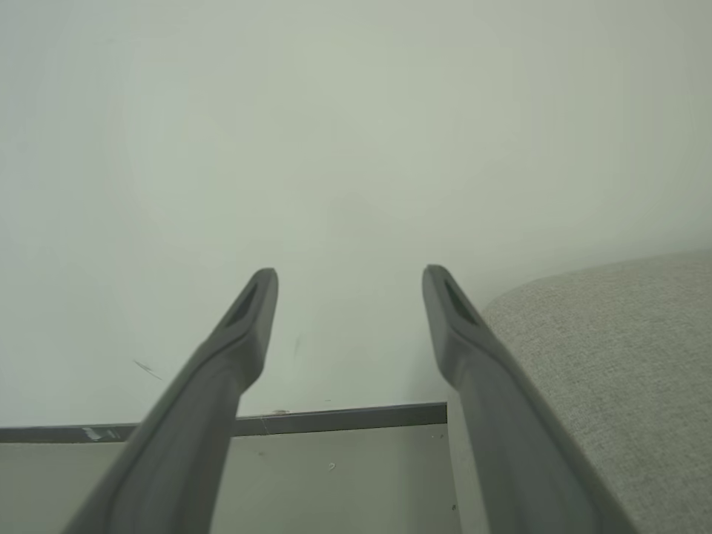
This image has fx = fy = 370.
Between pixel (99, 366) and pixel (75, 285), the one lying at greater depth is pixel (99, 366).
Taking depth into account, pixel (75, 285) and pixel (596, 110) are 0.628 metres apart.
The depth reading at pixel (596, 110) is 0.330 metres.
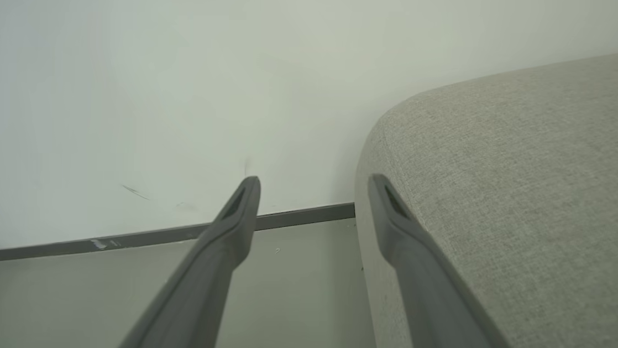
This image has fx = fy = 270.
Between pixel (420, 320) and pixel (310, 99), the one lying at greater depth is pixel (310, 99).
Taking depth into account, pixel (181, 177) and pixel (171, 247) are 0.228 metres apart.
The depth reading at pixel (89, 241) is 0.663 metres.
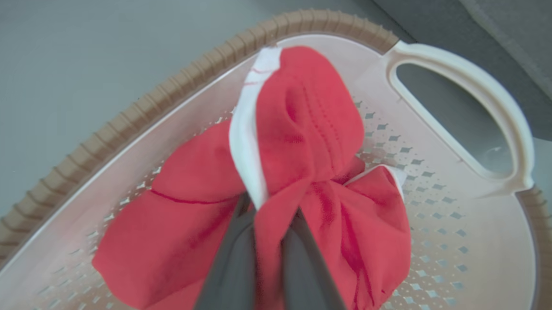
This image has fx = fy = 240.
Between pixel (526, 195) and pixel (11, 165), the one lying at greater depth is pixel (11, 165).
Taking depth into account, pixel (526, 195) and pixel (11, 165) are 0.395 metres apart.
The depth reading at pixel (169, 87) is 0.111 metres.
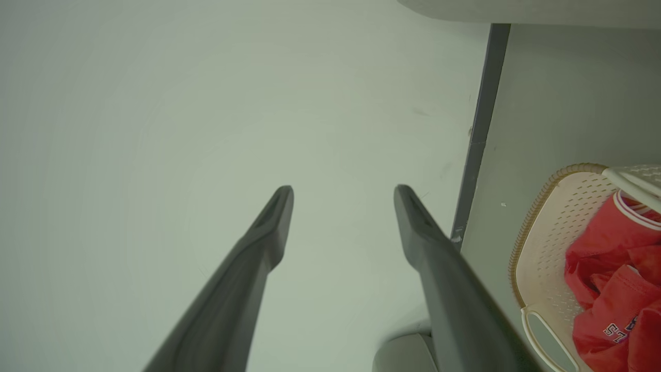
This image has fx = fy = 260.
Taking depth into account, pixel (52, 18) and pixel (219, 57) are 0.240 metres apart.
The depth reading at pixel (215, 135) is 0.471 metres.
